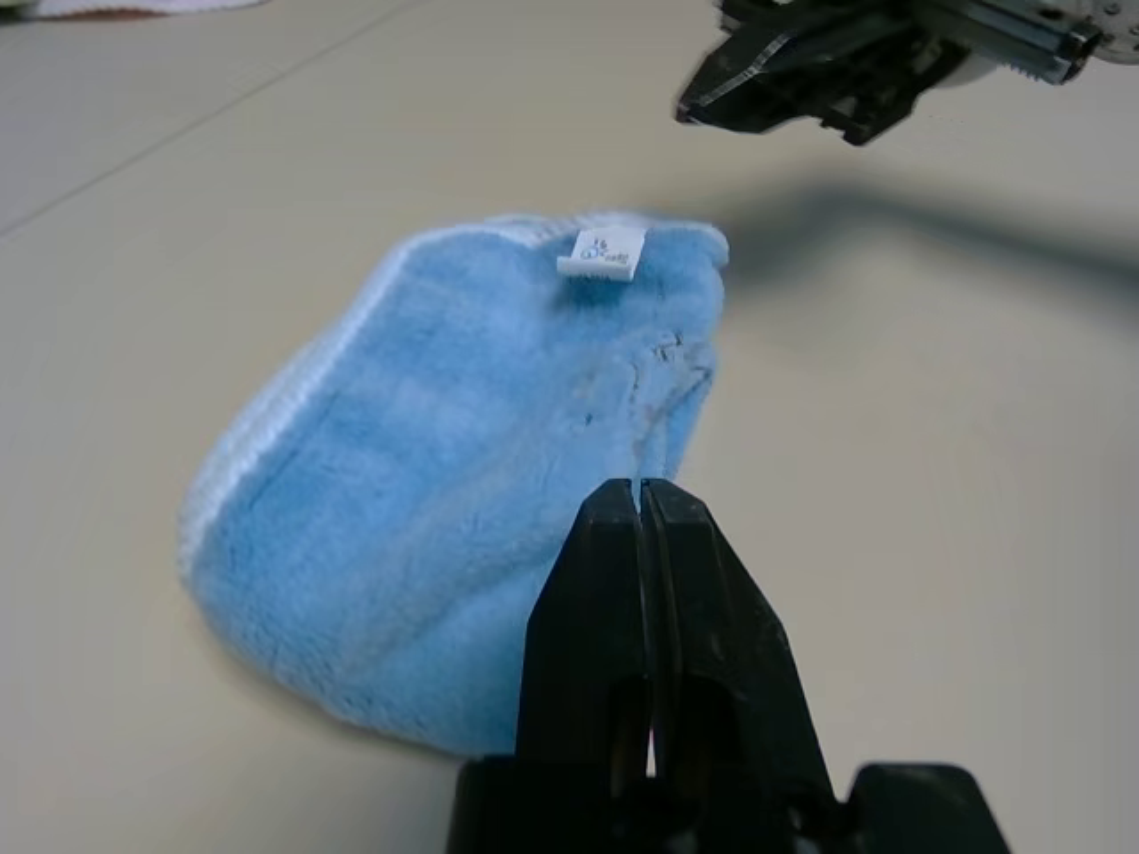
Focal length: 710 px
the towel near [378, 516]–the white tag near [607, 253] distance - 11.9 centimetres
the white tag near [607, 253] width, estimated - 2.4 centimetres
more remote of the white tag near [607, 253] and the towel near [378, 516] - The white tag
